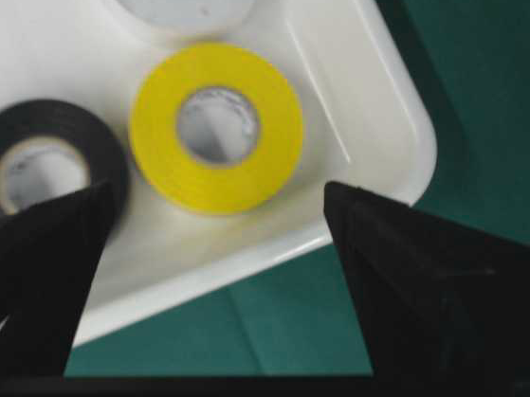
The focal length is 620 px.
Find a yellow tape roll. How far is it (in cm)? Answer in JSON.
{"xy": [204, 188], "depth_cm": 25.8}
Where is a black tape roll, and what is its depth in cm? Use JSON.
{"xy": [63, 121], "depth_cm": 25.7}
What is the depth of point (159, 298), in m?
0.23
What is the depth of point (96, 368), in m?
0.26
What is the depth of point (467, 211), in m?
0.29
